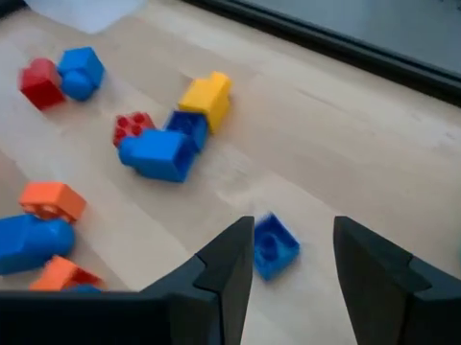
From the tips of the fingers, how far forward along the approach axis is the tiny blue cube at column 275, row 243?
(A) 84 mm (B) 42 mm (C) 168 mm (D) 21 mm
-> A
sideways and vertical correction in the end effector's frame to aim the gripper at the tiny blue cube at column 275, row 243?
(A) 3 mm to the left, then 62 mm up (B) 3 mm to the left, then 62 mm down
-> B
